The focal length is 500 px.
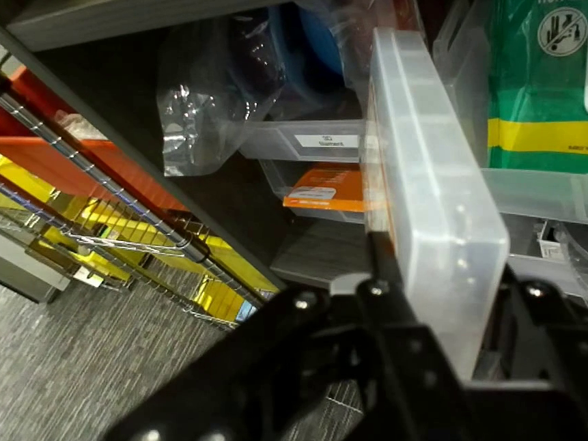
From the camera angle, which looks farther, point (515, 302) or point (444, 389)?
point (515, 302)

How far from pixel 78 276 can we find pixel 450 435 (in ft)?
11.366

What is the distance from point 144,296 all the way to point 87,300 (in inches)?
19.91

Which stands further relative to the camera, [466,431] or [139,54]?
[139,54]

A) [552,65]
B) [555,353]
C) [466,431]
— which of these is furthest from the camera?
[552,65]

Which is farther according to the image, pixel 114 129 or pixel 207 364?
pixel 114 129

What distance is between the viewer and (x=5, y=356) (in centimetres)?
330.3

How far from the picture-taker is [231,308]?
1.437 metres

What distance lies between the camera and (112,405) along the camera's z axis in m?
2.584

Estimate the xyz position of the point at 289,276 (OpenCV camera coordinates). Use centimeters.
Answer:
(-0.4, 7.1, 64.8)

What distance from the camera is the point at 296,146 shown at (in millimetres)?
522

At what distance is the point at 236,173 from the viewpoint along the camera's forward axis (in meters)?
0.601

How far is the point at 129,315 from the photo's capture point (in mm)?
2917

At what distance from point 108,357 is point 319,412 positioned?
1479 millimetres

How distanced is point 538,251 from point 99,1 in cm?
40.0

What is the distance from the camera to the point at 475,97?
355mm

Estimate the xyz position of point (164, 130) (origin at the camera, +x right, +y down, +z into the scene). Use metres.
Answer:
(-0.125, -0.087, 0.498)

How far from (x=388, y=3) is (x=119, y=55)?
250 millimetres

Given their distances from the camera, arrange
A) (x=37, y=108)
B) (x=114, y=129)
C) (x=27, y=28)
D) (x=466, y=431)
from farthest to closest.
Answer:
(x=37, y=108)
(x=114, y=129)
(x=27, y=28)
(x=466, y=431)

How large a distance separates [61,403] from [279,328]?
3.081m

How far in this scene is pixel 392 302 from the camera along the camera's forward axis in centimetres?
11.9

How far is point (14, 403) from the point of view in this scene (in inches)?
117.38

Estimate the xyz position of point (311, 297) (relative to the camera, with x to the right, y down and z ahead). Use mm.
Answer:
(4, 18, 119)
